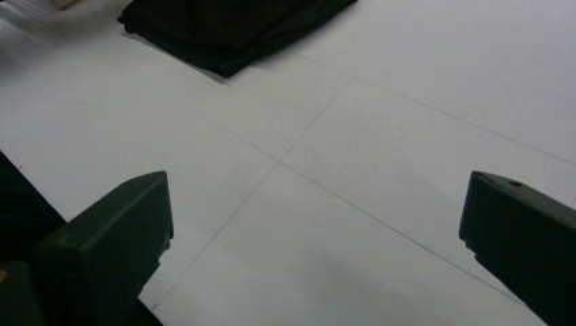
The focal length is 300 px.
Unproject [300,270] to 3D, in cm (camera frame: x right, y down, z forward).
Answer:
(0.7, 5.6, 15.3)

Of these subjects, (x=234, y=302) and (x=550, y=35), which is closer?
(x=234, y=302)

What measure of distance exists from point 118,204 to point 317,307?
0.11m

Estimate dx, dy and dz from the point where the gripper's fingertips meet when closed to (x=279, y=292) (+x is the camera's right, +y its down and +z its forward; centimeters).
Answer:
(-1.3, 5.7, 3.6)

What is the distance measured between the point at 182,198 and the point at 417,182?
0.466 feet

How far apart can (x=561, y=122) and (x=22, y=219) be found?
346 millimetres

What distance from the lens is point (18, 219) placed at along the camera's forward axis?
185 mm

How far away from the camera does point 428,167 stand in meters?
0.18

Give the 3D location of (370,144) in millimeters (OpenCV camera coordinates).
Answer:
(54, -12, 190)

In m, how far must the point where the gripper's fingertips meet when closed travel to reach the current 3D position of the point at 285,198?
0.07

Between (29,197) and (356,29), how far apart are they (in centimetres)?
27.8

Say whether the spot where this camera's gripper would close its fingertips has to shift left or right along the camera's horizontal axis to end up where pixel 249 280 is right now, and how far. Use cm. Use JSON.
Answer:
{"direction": "left", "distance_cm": 2.9}

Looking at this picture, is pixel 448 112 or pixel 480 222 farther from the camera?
pixel 448 112

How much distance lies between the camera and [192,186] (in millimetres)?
187

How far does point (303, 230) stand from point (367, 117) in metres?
0.09

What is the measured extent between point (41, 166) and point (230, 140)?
13.8 centimetres

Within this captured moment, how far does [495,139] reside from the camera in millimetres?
183

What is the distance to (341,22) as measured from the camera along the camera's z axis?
262mm

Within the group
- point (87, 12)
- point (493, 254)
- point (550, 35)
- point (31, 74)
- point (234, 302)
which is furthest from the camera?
point (87, 12)

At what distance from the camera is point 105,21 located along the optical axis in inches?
11.96

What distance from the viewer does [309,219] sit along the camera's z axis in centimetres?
16.7

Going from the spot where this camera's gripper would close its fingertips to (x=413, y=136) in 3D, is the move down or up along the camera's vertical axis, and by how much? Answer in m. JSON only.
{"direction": "up", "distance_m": 0.026}

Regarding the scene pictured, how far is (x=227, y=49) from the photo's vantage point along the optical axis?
0.24 metres

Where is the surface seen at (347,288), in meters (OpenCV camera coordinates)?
(0.030, 0.062, 0.146)

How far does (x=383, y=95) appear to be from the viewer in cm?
21.1

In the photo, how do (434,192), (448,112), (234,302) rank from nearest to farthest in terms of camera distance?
(234,302) → (434,192) → (448,112)

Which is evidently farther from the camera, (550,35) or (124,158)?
(550,35)
